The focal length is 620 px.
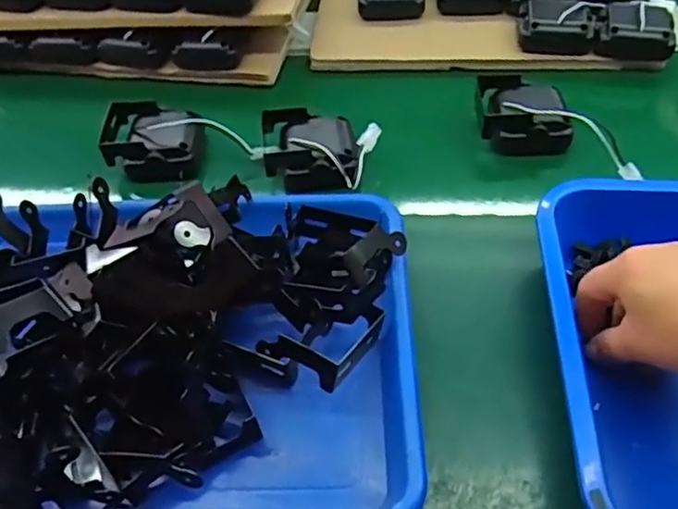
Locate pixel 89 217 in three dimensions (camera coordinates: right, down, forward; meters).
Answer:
(-0.179, -0.026, 0.442)

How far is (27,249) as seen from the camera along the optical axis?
0.43 metres

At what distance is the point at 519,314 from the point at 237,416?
207mm

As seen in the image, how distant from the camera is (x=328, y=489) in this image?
340mm

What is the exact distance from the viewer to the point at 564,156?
54.5 cm

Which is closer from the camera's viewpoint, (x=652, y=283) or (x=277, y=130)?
(x=652, y=283)

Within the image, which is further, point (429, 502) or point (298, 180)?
point (298, 180)

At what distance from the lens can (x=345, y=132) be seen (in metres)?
0.54

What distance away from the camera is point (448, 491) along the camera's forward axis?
13.34 inches

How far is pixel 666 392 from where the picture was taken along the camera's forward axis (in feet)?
1.21

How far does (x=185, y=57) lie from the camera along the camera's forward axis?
62.7cm

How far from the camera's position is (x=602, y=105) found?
0.72 meters

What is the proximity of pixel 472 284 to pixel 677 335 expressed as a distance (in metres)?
0.17

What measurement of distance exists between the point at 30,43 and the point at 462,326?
20.94 inches

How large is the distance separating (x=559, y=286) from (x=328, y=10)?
0.46 m

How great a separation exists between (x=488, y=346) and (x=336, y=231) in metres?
0.14

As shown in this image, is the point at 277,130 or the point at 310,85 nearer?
the point at 277,130

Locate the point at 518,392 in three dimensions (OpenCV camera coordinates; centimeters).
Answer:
(11.3, 8.7, 39.0)

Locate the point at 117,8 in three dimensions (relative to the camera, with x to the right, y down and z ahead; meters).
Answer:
(-0.222, -0.245, 0.616)

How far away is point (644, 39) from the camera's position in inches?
23.23

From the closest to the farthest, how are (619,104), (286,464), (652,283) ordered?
(652,283) < (286,464) < (619,104)

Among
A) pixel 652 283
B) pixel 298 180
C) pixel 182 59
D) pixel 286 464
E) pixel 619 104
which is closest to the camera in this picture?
pixel 652 283

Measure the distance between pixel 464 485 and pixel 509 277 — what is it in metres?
0.17
